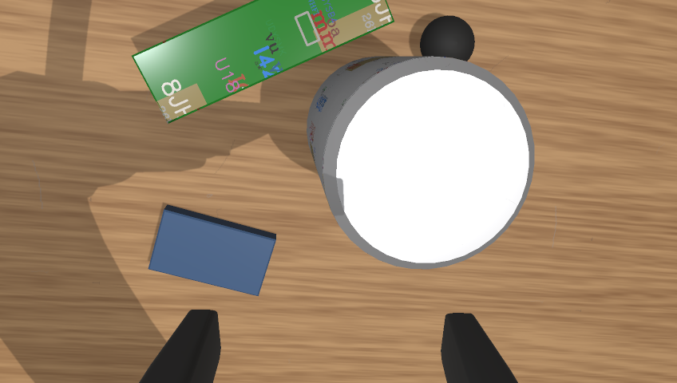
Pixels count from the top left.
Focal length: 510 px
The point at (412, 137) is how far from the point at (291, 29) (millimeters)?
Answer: 74 mm
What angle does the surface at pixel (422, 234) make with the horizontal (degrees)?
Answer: 0°
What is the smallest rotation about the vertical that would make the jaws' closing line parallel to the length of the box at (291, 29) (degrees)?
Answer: 24°
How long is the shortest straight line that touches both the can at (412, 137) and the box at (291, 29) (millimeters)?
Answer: 11 mm
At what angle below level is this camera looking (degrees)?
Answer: 74°
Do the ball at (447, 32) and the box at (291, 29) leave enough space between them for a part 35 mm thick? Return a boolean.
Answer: false
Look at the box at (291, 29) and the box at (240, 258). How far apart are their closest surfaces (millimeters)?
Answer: 52 mm
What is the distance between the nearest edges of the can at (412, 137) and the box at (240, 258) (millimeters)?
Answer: 43 mm
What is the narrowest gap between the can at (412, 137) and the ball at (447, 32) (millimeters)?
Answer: 4 mm
